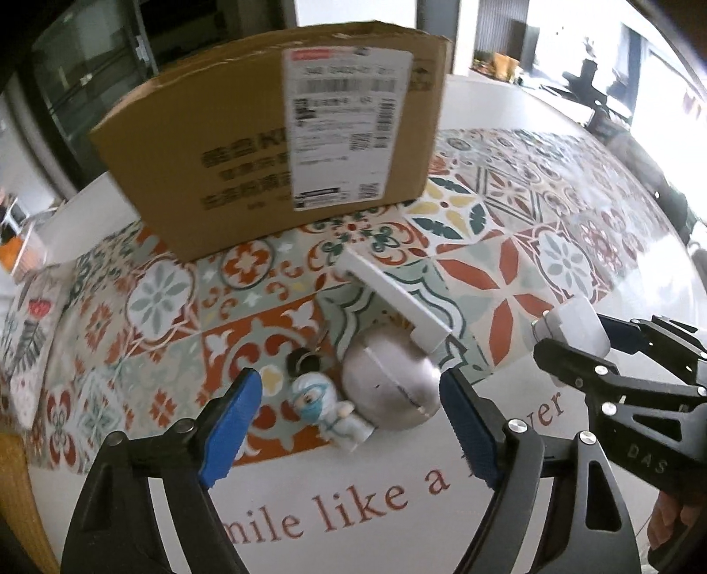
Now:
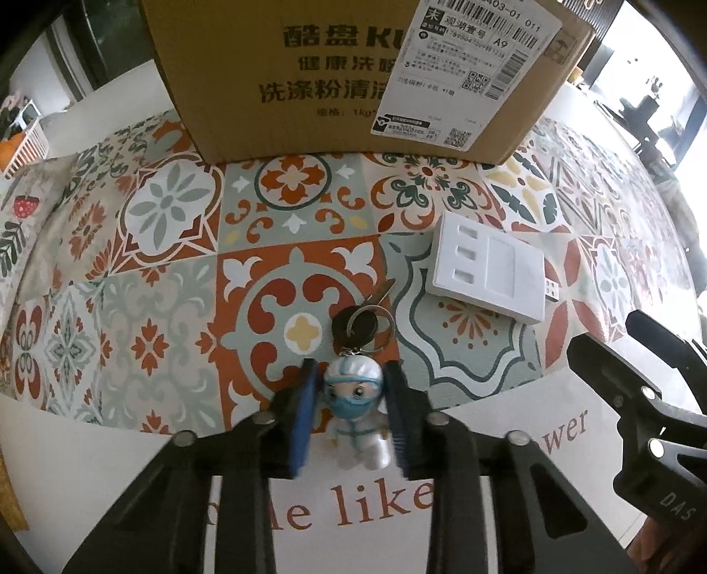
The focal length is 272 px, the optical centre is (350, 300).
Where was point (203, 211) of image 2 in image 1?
[186, 301]
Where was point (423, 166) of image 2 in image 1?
[347, 223]
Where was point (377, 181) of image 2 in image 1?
[310, 248]
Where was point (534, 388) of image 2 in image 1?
[488, 385]
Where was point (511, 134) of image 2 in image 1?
[415, 169]
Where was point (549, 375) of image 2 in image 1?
[500, 371]
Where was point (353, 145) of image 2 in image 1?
[287, 223]
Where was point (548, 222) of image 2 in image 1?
[476, 232]
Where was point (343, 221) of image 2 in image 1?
[287, 289]
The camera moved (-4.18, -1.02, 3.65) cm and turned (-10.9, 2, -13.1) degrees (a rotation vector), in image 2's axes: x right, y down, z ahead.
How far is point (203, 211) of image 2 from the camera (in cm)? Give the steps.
Same point in image 1: (186, 301)
Lens distortion: too large to triangulate
Estimated depth ≈ 15.0 cm
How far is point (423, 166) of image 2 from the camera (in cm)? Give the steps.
Same point in image 1: (347, 223)
Lens distortion: too large to triangulate
Estimated depth ≈ 17.2 cm
